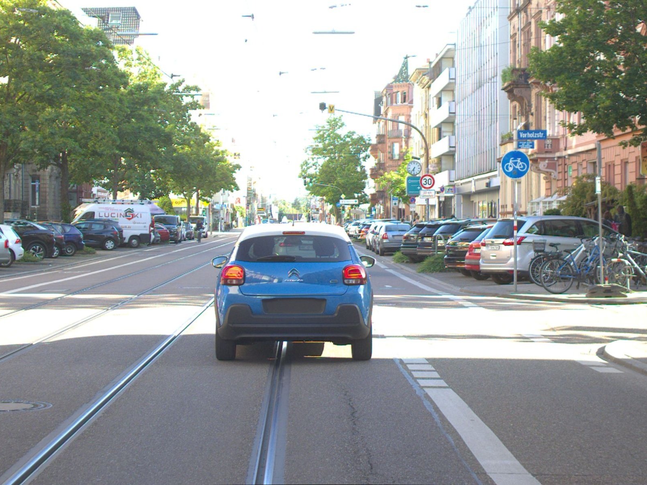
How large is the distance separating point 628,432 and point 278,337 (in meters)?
4.76

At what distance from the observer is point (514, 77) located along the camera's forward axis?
77.5 metres

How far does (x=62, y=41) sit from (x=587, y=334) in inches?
1288

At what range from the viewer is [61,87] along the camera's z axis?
49.2 metres

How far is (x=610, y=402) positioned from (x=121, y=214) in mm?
65906

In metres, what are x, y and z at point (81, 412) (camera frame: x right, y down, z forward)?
(-1.94, 1.35, 11.06)

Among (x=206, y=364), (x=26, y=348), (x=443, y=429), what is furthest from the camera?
(x=26, y=348)

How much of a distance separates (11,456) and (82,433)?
3.51 feet

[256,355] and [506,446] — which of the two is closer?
[506,446]

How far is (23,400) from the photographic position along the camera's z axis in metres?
11.7

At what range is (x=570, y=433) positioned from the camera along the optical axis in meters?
10.1

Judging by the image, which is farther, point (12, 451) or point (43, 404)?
point (43, 404)

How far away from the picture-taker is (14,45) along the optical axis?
151ft

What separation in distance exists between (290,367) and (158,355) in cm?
175

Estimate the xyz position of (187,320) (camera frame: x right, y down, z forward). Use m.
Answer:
(-2.05, 1.16, 20.87)

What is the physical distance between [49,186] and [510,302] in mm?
49625

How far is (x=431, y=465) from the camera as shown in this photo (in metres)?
8.58

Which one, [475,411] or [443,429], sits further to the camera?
[475,411]

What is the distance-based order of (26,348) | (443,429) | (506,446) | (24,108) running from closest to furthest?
(506,446)
(443,429)
(26,348)
(24,108)

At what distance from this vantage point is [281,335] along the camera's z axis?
14.1 meters

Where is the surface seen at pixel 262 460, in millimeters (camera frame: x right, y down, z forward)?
(-391, 1394, 8917)

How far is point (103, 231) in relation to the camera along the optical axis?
70.9m

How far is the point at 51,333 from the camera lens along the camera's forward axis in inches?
735
